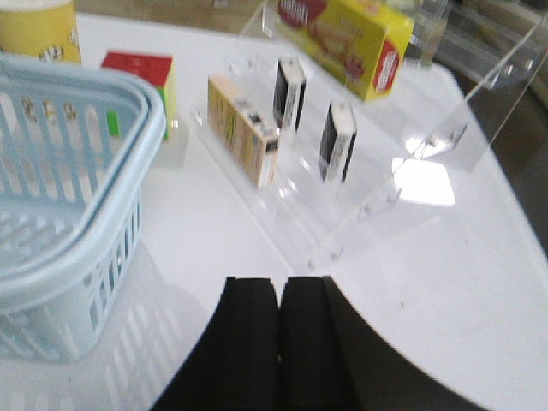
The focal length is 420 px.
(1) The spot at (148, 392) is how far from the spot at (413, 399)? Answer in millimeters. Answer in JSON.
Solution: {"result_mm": 352}
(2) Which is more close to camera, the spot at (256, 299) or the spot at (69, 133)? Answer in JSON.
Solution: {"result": "spot at (256, 299)"}
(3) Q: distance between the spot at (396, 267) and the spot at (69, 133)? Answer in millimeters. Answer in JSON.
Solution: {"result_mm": 377}
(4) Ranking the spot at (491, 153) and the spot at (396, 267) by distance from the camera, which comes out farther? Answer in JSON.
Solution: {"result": "spot at (491, 153)"}
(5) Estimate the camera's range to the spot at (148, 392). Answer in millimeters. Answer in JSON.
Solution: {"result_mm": 364}
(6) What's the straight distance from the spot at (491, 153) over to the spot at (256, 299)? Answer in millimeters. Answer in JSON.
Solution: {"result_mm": 688}
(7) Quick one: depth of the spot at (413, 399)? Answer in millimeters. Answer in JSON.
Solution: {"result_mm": 66}
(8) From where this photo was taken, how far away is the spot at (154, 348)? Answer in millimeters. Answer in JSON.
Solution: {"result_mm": 391}
